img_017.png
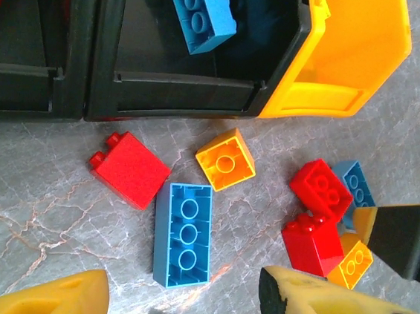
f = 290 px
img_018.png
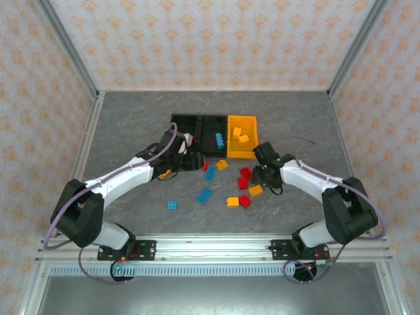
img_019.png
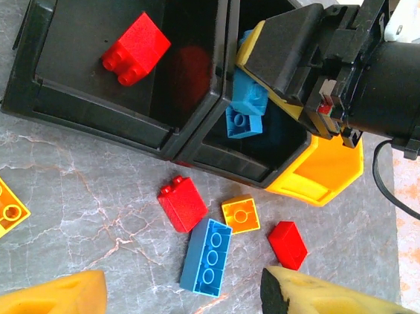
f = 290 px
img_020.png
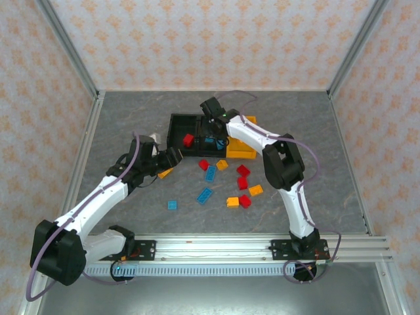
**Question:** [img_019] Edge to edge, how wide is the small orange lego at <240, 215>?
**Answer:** 3.4 centimeters

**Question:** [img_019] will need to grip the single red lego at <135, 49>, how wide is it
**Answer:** 3.2 centimeters

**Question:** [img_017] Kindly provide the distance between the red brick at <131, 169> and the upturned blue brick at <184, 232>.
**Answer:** 5.4 centimeters

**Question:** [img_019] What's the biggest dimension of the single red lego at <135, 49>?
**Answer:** 4.9 centimeters

